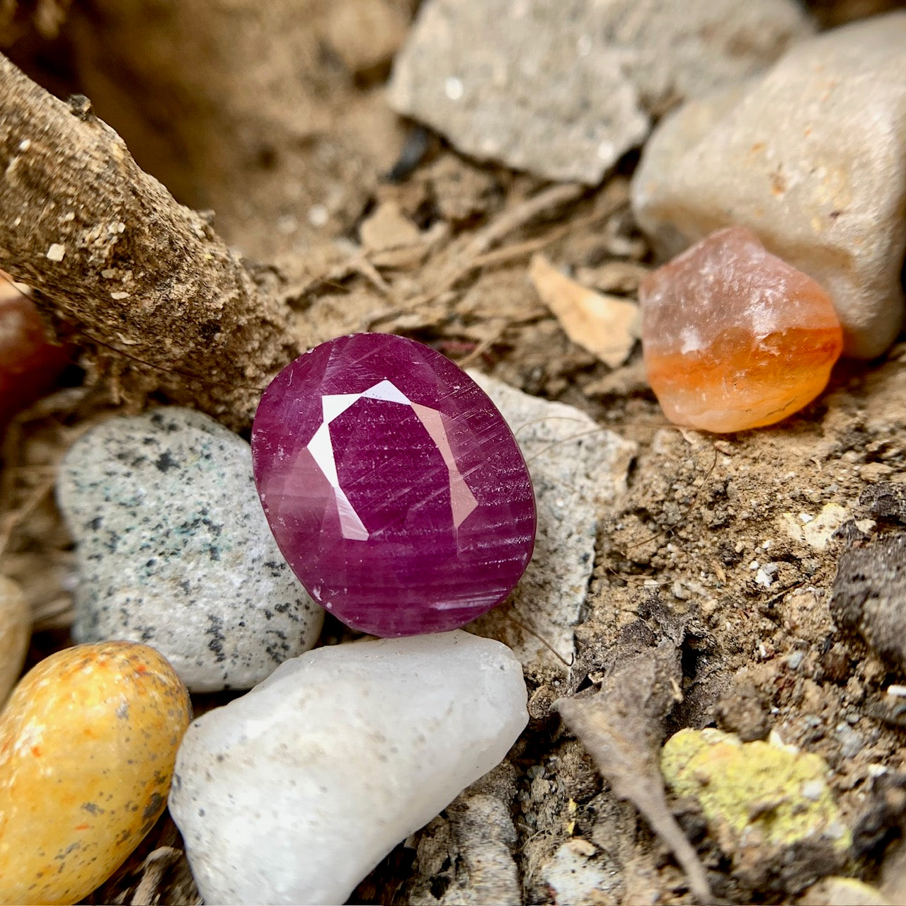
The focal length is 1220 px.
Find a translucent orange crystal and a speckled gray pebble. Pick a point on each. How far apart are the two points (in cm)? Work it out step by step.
Translucent orange crystal: pixel (735, 335), depth ≈ 5.5 cm
Speckled gray pebble: pixel (180, 551), depth ≈ 5.6 cm
Gap in the image plane ≈ 2.7 cm
Depth gap = 5.6 - 5.5 = 0.1 cm
Distance = sqrt(gap in the image plane^2 + depth gap^2) = sqrt(2.7^2 + 0.1^2) = 2.7 cm
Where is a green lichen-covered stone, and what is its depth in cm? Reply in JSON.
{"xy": [754, 789], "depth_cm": 4.8}
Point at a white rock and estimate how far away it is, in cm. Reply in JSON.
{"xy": [563, 518], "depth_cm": 5.8}
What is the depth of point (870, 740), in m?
0.049
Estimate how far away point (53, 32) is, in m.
0.066
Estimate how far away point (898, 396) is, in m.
0.057
